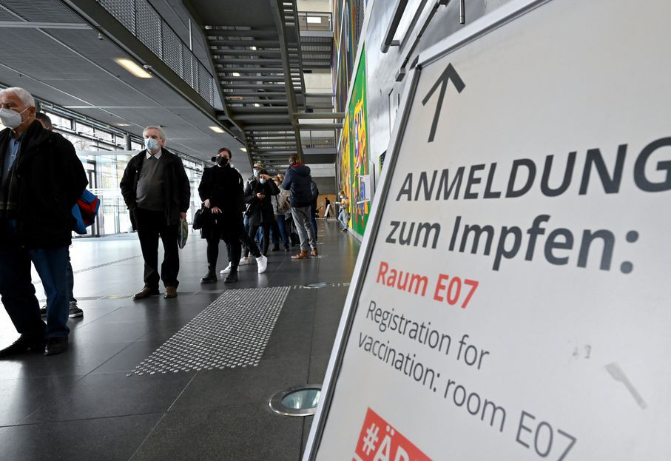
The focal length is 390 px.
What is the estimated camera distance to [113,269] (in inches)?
220

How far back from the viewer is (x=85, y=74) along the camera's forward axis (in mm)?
7284

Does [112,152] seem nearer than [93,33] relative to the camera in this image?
No

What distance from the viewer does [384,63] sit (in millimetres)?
4079

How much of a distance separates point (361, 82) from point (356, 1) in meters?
1.52

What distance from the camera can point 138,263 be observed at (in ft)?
20.4

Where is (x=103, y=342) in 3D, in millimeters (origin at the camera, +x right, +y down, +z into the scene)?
(-1446, 700, 2428)

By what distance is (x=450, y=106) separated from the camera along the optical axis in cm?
83

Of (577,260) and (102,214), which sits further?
(102,214)

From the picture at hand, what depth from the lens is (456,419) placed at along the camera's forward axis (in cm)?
61

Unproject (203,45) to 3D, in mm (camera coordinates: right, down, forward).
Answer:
(-2607, -3659, 7734)

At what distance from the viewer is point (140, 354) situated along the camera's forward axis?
220cm

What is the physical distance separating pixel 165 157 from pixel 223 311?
155cm

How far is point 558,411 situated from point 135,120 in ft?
39.6

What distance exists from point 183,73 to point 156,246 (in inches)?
232

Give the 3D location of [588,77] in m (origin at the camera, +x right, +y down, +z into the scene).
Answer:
(0.37, -0.22, 0.56)

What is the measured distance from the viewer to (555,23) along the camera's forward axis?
2.10 feet

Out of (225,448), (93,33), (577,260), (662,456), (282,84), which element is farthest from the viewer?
(282,84)

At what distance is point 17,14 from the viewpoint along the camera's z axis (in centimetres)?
515

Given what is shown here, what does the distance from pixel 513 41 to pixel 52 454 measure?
5.84ft

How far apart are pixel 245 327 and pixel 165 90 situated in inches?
275

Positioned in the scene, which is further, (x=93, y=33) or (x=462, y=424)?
(x=93, y=33)

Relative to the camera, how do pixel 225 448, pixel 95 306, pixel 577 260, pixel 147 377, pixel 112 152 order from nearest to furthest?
pixel 577 260
pixel 225 448
pixel 147 377
pixel 95 306
pixel 112 152
